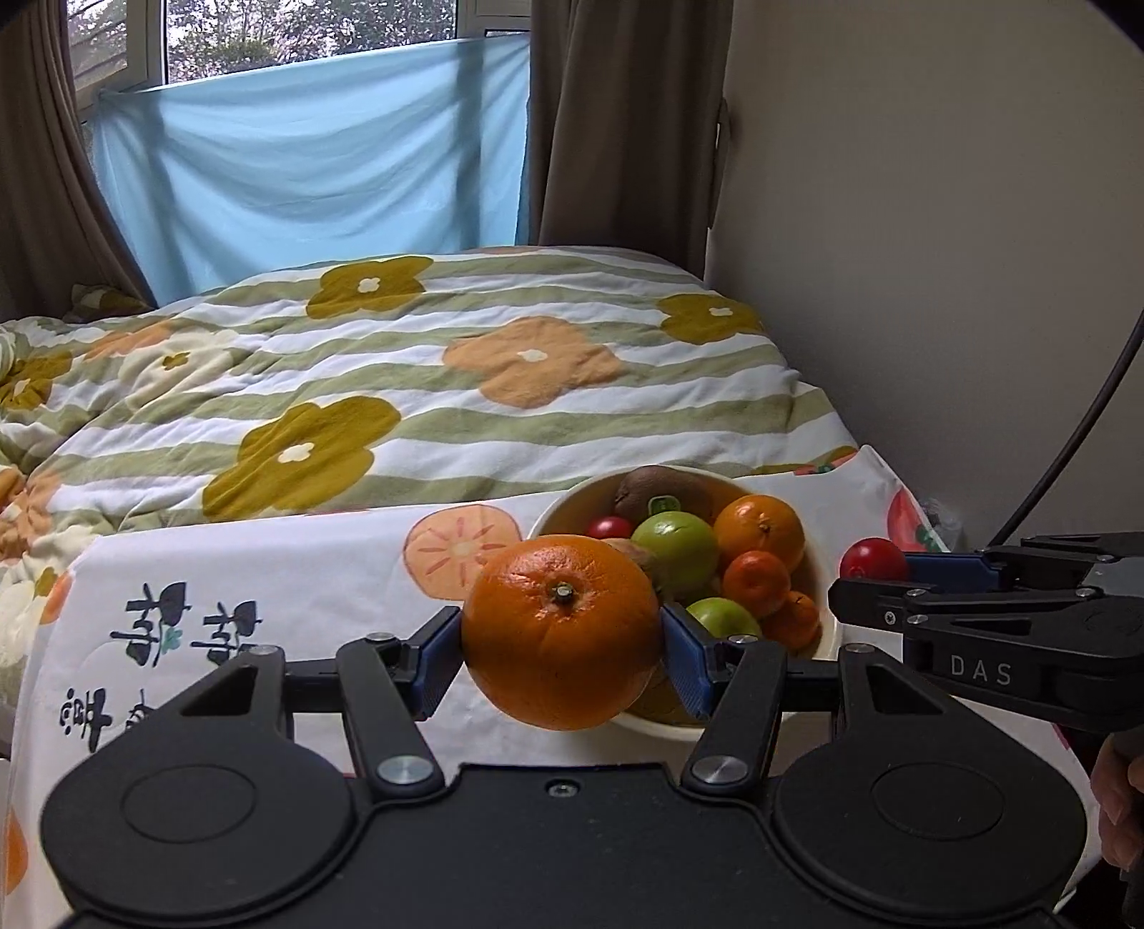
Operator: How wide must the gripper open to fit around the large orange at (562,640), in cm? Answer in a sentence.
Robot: The span of the large orange at (562,640) from edge to edge is 5.0 centimetres.
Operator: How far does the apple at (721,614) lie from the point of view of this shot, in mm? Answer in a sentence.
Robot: Seen from the camera, the apple at (721,614) lies at a depth of 262 millimetres.
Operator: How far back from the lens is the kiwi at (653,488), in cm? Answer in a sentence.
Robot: The estimated depth of the kiwi at (653,488) from the camera is 34.1 centimetres.
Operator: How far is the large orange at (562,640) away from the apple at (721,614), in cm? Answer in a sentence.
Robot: The actual distance between the large orange at (562,640) and the apple at (721,614) is close to 16.4 centimetres.
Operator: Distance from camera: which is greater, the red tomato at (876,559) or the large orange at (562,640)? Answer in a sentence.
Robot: In this photo, of the red tomato at (876,559) and the large orange at (562,640), the more distant one is the red tomato.
